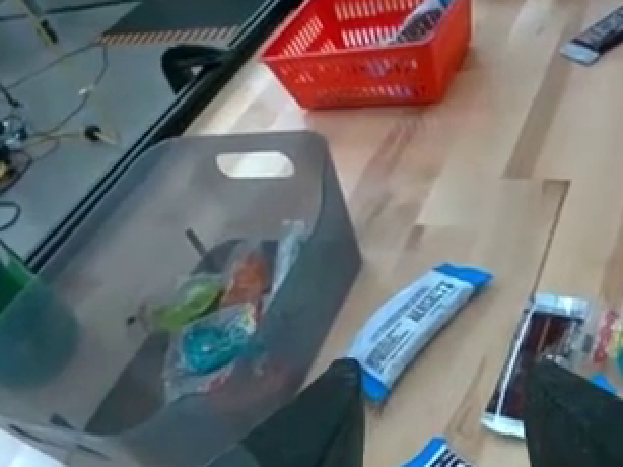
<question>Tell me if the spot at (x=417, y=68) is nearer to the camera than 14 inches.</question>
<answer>no</answer>
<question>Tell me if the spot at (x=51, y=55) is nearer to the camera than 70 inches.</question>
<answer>no</answer>
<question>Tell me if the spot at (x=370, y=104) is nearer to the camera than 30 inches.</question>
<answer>yes</answer>
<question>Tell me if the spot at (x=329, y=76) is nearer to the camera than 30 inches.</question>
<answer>yes</answer>
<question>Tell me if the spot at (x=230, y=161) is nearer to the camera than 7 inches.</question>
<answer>no</answer>
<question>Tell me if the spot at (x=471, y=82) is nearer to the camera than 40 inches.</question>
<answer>yes</answer>
